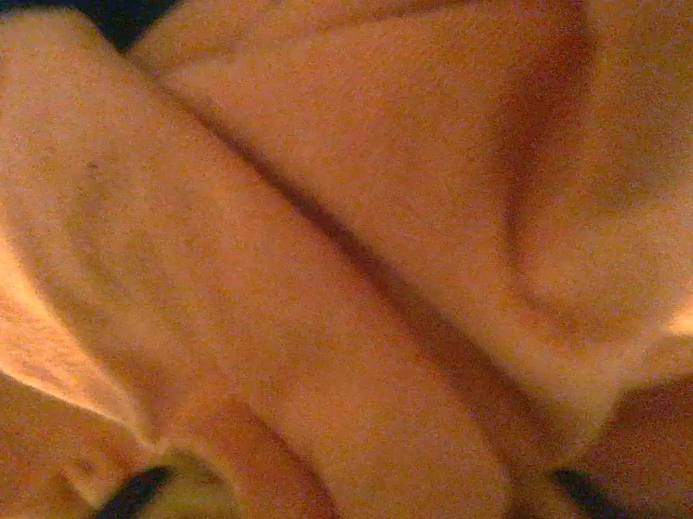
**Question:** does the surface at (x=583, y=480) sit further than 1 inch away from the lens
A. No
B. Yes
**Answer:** B

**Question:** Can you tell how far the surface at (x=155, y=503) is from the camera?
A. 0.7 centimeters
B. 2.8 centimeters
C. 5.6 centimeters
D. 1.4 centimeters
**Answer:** C

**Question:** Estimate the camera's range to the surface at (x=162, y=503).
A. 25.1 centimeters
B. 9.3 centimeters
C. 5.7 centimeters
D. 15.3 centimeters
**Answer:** C

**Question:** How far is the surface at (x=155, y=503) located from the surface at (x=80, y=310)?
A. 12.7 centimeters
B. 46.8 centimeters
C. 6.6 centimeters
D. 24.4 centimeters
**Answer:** C

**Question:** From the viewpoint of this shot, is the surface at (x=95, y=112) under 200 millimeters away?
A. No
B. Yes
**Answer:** B

